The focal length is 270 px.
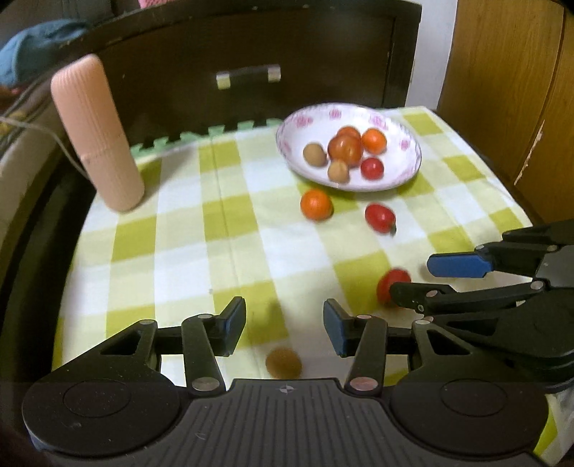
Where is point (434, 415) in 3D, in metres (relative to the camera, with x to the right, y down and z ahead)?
(0.033, 0.038, 0.044)

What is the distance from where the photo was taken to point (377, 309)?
0.220m

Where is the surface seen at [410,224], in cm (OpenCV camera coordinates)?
(13.6, -2.1, 27.3)

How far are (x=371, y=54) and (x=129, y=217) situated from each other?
417 millimetres

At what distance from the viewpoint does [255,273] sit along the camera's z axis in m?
0.243

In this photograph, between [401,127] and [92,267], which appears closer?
[92,267]

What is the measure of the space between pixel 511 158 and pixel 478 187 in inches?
19.44

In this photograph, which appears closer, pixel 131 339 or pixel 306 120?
pixel 131 339

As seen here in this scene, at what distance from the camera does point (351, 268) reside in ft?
0.805

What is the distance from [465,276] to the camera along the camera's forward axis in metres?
0.160

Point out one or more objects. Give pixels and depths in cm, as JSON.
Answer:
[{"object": "tall pink ribbed cylinder", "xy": [97, 133], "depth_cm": 19.9}, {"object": "red tomato", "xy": [380, 218], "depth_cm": 25.4}, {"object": "brown fruit", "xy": [284, 363], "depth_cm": 18.8}, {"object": "white floral bowl", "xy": [402, 179], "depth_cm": 26.8}, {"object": "dark wooden drawer cabinet", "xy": [251, 54], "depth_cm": 30.6}]

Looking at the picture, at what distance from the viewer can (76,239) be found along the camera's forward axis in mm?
264

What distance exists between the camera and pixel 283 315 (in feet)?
0.720

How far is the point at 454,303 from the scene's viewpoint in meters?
0.114

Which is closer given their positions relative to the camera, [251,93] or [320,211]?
[320,211]

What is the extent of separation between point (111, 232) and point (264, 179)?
0.197m

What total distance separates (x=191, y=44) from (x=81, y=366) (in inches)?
15.02

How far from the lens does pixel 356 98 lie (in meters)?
0.389
